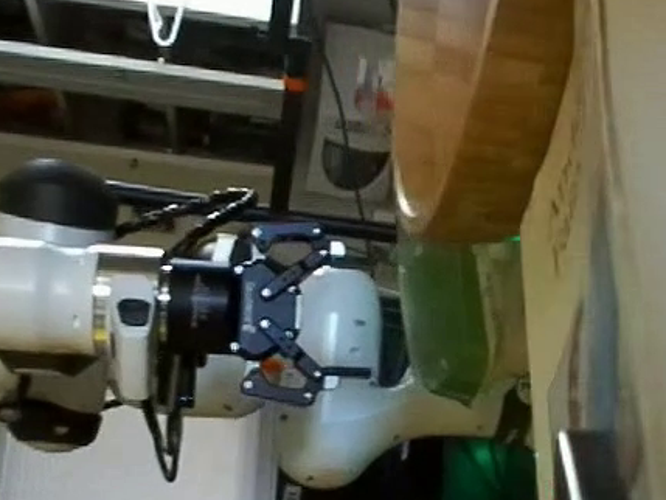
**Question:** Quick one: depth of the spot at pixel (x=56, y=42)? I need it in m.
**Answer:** 2.874 m.

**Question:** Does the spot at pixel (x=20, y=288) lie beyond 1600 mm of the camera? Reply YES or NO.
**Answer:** NO.

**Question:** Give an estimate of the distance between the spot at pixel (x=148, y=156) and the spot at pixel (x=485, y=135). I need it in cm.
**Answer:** 310.9 cm.

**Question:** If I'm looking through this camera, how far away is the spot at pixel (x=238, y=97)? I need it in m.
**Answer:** 2.954 m.

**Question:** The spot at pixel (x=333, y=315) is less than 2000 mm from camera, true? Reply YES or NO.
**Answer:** YES.

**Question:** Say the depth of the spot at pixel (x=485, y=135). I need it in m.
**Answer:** 0.327 m.

